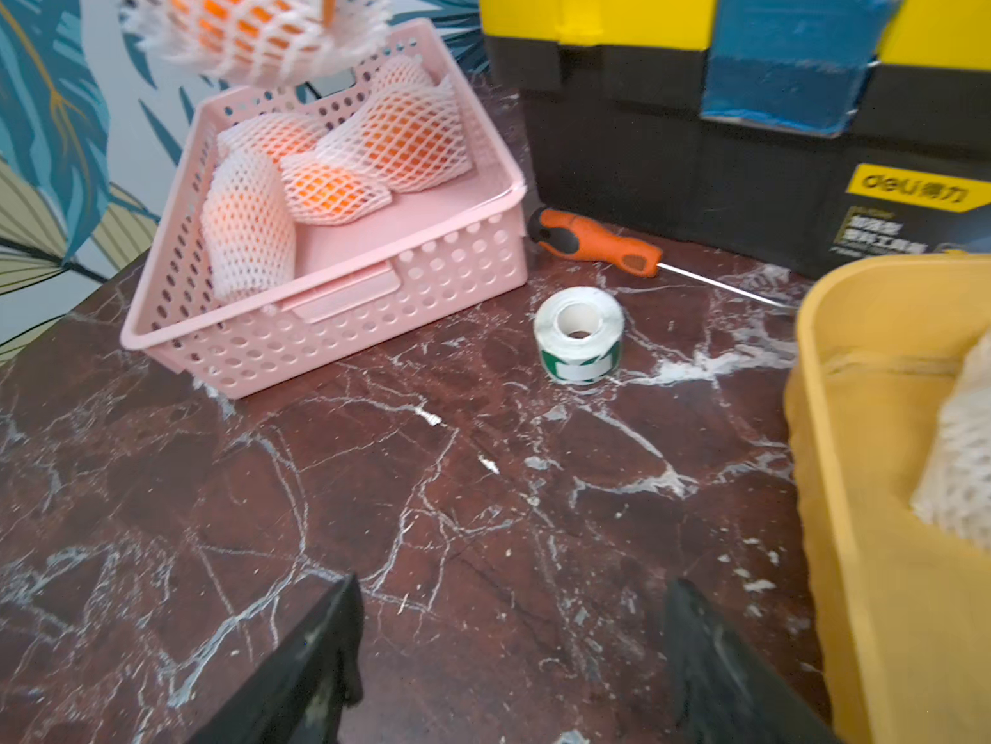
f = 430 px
Which way, and how far, should the hand shift sideways to be centered on the orange-handled screwdriver? Answer in metres. right by 0.046 meters
remaining gripper advance to the yellow tray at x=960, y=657? Answer in metres. 0.040 meters
How far ahead of your fingertips is the orange-handled screwdriver, counting only the way the gripper faces? Answer in metres. 0.250 meters
If the hand keeps moving straight where it points, how far until the fingertips are level with the pink perforated plastic basket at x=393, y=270? Answer in metres. 0.197 meters
